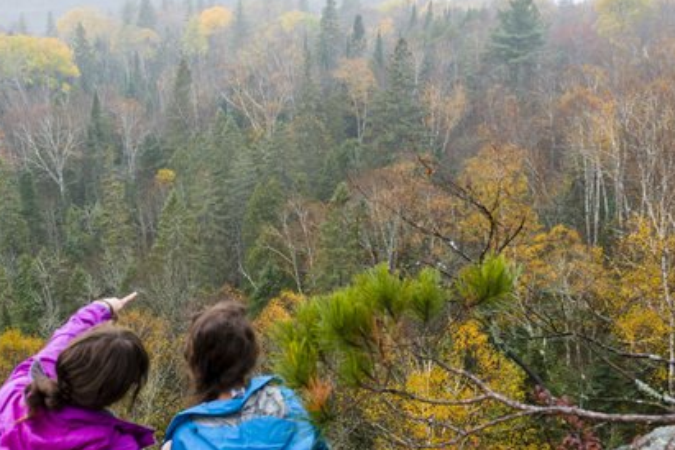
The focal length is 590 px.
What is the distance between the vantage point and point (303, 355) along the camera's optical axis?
201cm

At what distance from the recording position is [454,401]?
1995 millimetres

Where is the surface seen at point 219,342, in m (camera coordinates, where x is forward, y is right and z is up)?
(2.53, -0.52, -0.52)

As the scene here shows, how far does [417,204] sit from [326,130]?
59.7ft

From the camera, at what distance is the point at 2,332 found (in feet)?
83.6

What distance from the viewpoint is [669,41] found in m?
48.2

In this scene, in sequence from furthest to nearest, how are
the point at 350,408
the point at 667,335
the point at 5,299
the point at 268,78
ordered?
the point at 268,78 > the point at 5,299 > the point at 667,335 > the point at 350,408

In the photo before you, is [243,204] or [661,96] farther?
[243,204]

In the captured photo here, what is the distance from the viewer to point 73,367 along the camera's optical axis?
7.22 feet

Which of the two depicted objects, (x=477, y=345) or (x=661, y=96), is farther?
(x=661, y=96)

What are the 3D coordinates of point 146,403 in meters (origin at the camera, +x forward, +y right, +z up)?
(15.24, -5.13, -4.78)

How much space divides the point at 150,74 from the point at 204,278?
50.1 m

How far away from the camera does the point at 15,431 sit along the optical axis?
7.29 feet

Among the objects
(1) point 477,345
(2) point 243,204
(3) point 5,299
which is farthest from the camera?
(2) point 243,204

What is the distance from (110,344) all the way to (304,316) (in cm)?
79

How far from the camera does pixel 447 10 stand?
6892 centimetres

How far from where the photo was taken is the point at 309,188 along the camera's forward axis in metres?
36.0

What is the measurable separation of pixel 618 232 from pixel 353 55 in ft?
146

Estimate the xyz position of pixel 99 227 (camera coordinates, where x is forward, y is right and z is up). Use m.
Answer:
(35.64, -14.80, -0.16)

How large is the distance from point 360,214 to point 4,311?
1720cm

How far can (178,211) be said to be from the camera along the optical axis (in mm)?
29765

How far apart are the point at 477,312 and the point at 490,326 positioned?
3.0 inches
